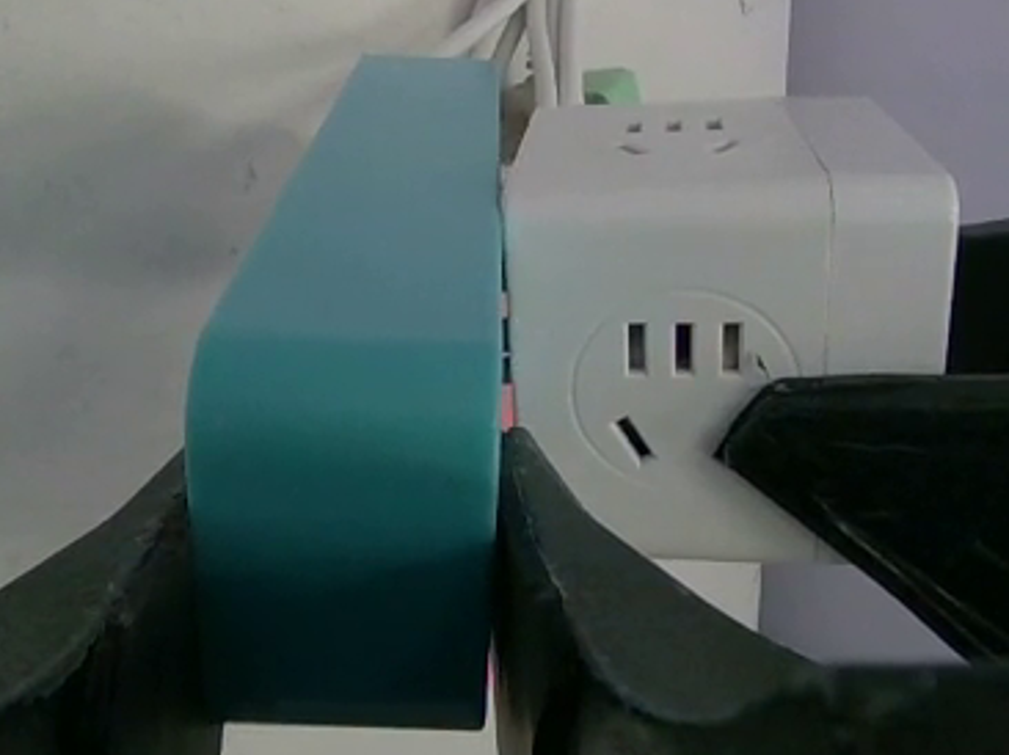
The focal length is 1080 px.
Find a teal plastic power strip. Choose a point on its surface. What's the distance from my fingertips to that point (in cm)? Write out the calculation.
Where the fingertips would meet: pixel (366, 443), depth ≈ 14.8 cm
Teal plastic power strip: pixel (343, 392), depth ≈ 10.4 cm
Forward = object depth − fingertip depth = 10.4 − 14.8 = -4.4 cm
Right of the fingertips ≈ 0.0 cm
Down from the fingertips ≈ -1.2 cm
Straight-line distance = √(forward² + right² + down²) = √((-4.4)² + 0.0² + (-1.2)²) = 4.6 cm
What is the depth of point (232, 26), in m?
0.283
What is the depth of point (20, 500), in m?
0.236
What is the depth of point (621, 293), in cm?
14.6
